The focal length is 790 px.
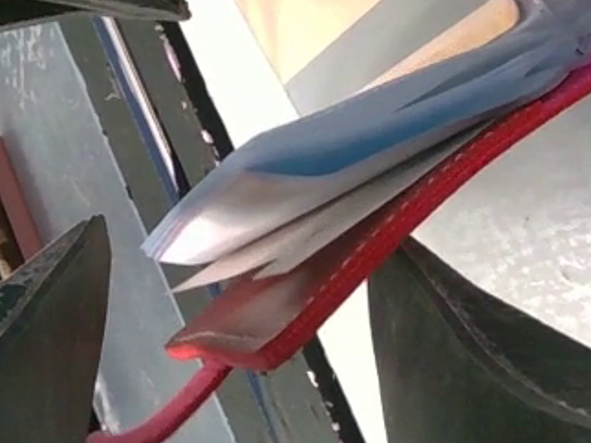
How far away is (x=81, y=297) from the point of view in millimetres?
123

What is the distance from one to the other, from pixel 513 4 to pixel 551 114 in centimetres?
1.9

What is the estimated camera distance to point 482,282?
19.8 centimetres

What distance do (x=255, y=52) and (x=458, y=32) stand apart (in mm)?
117

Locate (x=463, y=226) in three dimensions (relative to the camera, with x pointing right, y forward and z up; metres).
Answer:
(0.040, 0.196, -0.001)

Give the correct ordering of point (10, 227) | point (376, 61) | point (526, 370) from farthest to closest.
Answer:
point (10, 227), point (376, 61), point (526, 370)

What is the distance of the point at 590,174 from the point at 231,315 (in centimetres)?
7.5

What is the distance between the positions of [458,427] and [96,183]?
40.3cm

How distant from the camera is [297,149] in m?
0.124

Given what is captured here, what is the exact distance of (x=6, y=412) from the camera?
0.085m

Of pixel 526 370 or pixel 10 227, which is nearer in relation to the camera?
pixel 526 370

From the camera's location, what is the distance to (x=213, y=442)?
1.488 ft

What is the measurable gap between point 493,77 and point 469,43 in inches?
0.58

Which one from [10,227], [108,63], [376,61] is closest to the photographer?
[376,61]

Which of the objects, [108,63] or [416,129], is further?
[108,63]

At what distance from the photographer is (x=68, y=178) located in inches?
20.84

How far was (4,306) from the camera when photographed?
98 millimetres

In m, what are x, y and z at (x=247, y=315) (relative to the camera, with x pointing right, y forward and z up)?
(-0.008, 0.133, -0.015)

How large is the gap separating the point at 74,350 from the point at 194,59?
19.6cm

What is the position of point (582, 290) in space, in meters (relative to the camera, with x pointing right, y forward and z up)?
(0.059, 0.170, -0.014)

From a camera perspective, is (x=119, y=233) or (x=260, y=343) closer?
(x=260, y=343)

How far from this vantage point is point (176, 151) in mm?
341

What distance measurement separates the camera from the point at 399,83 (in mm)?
131
